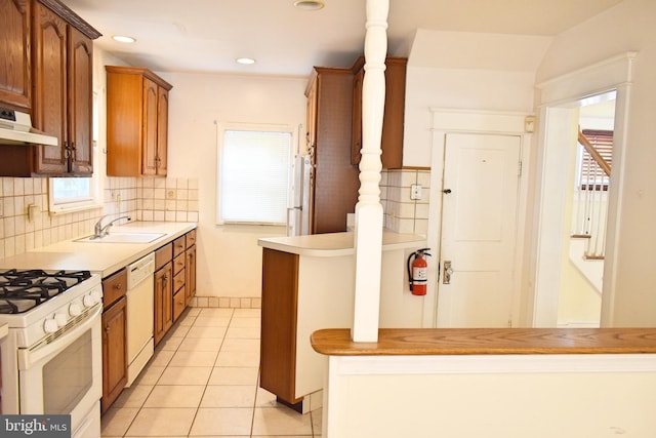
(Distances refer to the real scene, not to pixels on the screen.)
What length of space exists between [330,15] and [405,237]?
1518 millimetres

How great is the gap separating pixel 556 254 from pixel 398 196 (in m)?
1.16

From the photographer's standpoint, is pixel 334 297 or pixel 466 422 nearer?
pixel 466 422

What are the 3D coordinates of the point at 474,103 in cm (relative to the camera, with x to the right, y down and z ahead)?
(105, -83, 343)

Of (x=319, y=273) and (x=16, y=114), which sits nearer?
(x=16, y=114)

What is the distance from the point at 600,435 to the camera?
1.70 m

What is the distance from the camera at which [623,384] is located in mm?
1685

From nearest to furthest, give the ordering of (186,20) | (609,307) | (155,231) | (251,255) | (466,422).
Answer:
(466,422), (609,307), (186,20), (155,231), (251,255)

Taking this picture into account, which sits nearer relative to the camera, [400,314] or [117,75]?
[400,314]

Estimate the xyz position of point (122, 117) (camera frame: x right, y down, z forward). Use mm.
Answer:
(-1777, -877, 4133)

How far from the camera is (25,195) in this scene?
9.49ft

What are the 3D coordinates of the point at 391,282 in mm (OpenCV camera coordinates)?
(435, 439, 3303)

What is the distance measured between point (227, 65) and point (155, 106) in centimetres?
77

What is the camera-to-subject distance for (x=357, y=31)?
325cm

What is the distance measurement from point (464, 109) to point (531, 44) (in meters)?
0.59

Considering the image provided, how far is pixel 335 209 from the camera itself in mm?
4016

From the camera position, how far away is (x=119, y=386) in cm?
277

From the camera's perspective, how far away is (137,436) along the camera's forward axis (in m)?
2.56

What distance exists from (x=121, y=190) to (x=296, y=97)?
194cm

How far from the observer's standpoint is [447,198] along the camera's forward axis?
11.4 ft

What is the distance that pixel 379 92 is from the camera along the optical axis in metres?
1.57

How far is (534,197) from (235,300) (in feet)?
10.4

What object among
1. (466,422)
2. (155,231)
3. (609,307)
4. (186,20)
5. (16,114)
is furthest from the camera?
(155,231)
